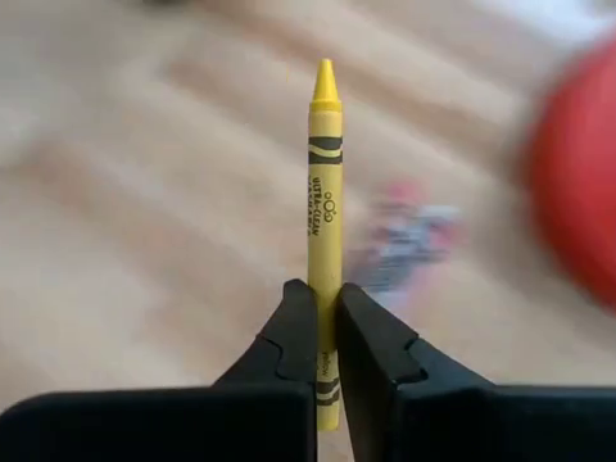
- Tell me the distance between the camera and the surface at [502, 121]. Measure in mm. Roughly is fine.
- Around 207 mm.
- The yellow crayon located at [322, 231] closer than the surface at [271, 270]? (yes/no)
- Yes.
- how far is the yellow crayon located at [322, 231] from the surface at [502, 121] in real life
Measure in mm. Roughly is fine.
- Around 155 mm.
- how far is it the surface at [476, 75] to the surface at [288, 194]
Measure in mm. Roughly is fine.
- Around 112 mm.
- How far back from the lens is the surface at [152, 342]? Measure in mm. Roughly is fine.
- Around 207 mm.
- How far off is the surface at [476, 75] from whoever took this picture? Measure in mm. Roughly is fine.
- Around 211 mm.
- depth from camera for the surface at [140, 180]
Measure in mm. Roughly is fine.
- Around 218 mm.
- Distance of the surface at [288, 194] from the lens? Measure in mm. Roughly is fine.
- Around 211 mm.
